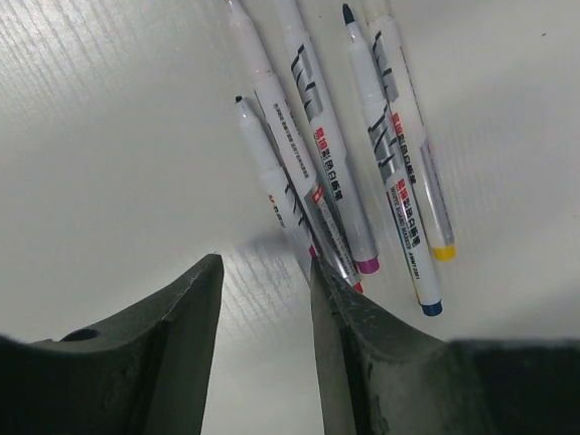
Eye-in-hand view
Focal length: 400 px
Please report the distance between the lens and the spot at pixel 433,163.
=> Relative to the camera, the spot at pixel 433,163 sits at a depth of 16 centimetres.
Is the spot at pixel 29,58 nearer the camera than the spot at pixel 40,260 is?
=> Yes
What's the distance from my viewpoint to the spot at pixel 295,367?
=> The spot at pixel 295,367 sits 19 centimetres from the camera.
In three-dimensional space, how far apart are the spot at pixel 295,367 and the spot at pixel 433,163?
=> The spot at pixel 295,367 and the spot at pixel 433,163 are 11 centimetres apart.
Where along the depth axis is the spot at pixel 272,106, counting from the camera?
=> Measured from the camera, the spot at pixel 272,106 is 14 centimetres away.
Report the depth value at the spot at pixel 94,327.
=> The camera sees the spot at pixel 94,327 at a depth of 8 centimetres.
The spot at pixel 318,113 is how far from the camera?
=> The photo places the spot at pixel 318,113 at a depth of 15 centimetres.
